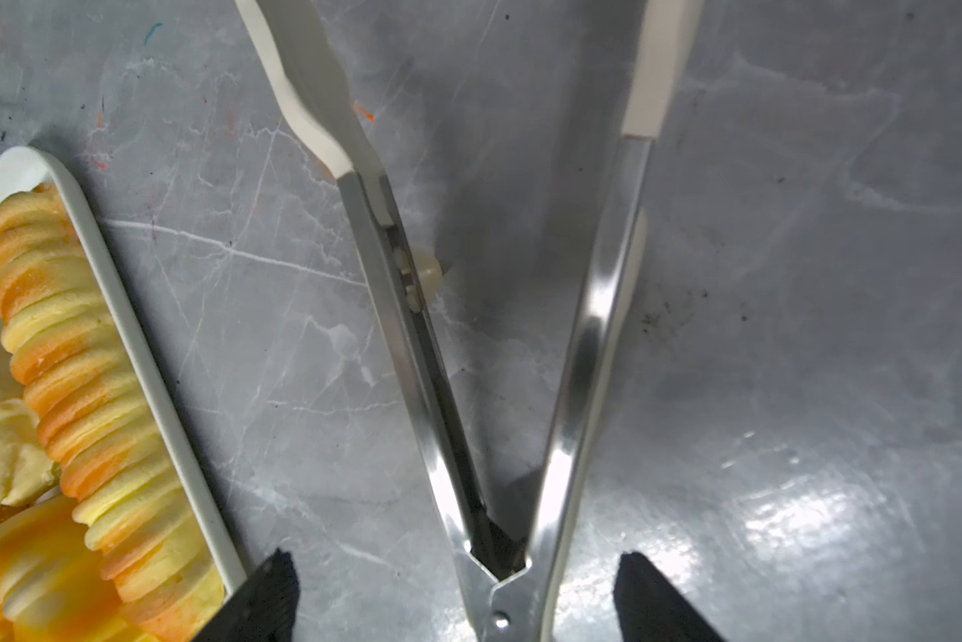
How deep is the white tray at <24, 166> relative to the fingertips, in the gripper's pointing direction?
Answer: about 16.8 cm
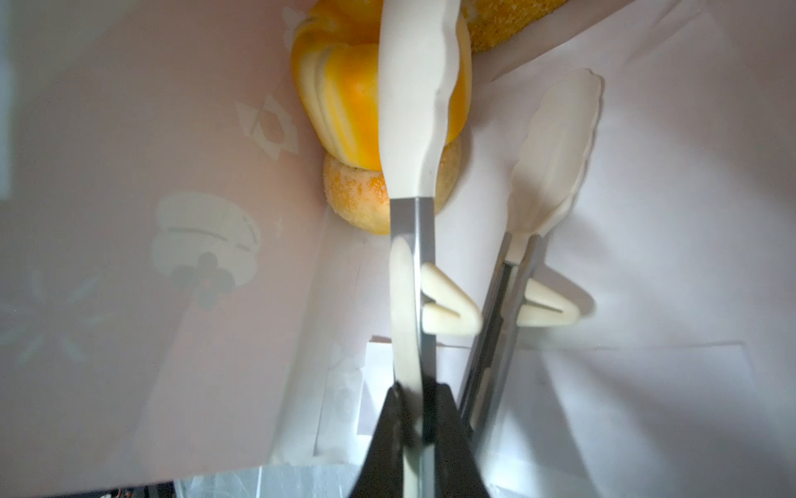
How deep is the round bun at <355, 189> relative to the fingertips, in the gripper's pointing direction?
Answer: about 9.5 cm
